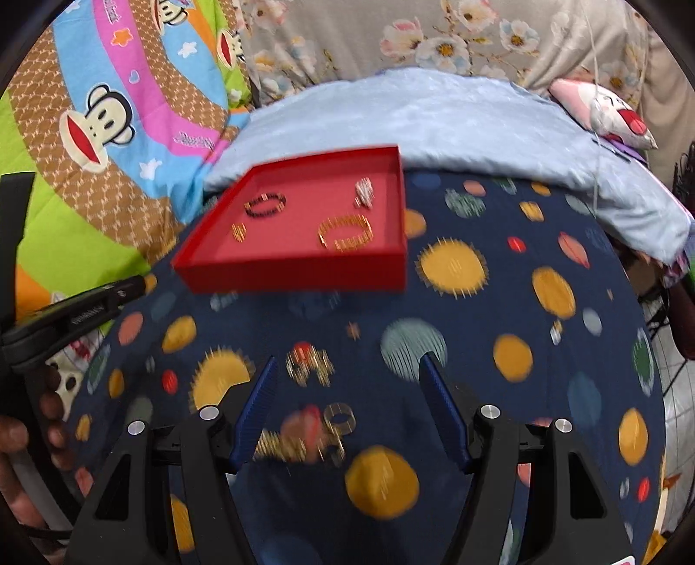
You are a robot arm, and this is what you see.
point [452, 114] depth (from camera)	0.50 metres
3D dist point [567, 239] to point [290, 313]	0.33 metres
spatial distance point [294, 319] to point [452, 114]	0.59 metres
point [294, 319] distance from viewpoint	0.23 metres
